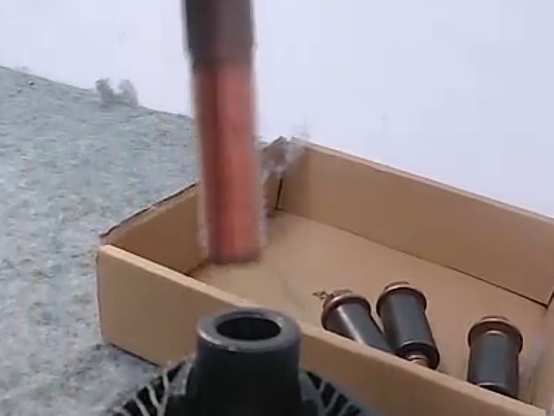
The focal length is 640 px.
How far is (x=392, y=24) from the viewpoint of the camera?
1.393 feet

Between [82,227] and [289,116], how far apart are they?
0.199 metres

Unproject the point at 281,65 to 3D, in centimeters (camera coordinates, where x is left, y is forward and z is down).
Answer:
(-0.4, 47.1, -10.3)

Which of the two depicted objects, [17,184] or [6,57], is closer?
[17,184]

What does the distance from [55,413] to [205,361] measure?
136 mm

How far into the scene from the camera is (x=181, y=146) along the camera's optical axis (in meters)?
0.461

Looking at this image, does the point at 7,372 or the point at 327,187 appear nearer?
the point at 7,372

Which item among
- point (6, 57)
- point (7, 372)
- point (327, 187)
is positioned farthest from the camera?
point (6, 57)

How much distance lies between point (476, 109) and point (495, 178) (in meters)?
0.049

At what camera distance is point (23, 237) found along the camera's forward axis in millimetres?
324

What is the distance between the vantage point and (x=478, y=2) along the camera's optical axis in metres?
0.398

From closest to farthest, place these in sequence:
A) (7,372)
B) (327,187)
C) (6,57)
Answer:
(7,372) → (327,187) → (6,57)

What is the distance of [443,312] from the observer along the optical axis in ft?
1.009

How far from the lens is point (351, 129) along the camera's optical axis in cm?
46.6

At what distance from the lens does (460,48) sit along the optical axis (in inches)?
16.24

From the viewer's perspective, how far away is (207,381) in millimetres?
113

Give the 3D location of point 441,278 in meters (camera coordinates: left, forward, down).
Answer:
(-0.086, 0.335, 0.037)

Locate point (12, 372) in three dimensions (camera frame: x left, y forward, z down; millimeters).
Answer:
(101, 239, 62)

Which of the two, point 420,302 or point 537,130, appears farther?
point 537,130

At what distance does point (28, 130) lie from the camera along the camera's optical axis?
17.94 inches

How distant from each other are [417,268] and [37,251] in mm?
195

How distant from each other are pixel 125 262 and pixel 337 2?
0.898 feet

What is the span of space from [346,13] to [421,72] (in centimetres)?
6.4
